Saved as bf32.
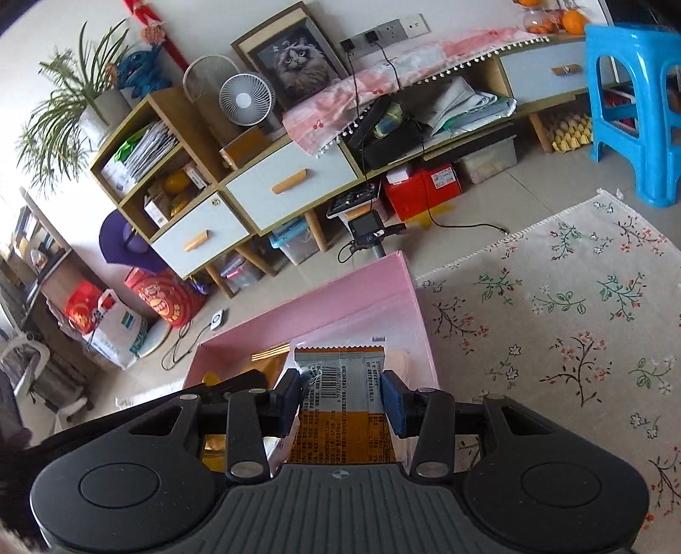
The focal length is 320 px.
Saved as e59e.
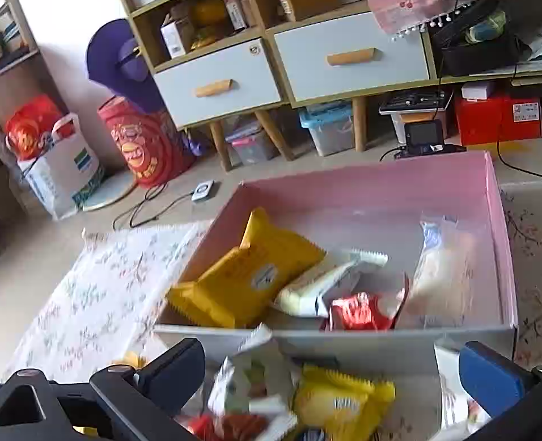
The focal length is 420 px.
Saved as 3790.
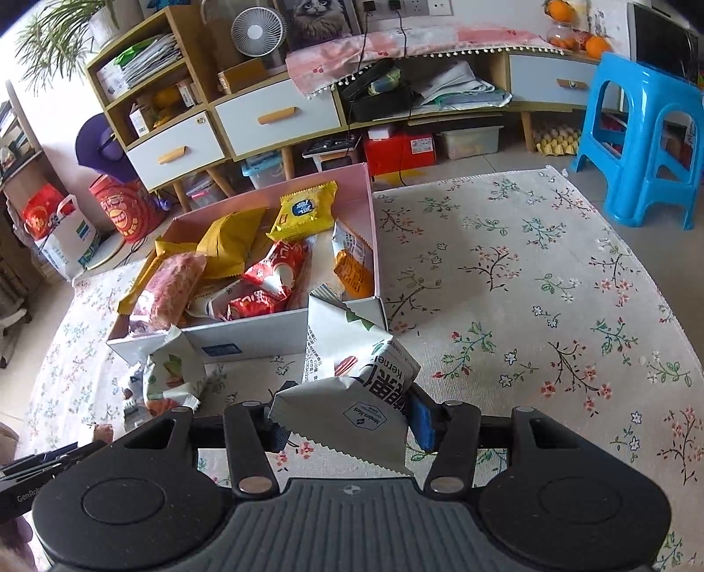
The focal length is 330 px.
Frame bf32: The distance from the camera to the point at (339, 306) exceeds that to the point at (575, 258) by 3in.
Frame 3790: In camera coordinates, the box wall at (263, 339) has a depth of 9in.
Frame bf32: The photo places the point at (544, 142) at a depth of 32in.
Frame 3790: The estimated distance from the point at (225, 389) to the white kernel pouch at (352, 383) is 6in.
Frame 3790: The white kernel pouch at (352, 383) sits 4in from the camera.
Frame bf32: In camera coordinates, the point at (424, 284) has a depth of 11in.
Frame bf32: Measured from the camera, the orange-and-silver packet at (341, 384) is 5in away.
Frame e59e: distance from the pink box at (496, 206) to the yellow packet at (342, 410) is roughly 8in
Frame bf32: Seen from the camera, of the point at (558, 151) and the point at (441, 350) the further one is the point at (558, 151).
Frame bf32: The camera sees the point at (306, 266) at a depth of 43in.
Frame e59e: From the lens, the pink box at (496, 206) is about 11in away.
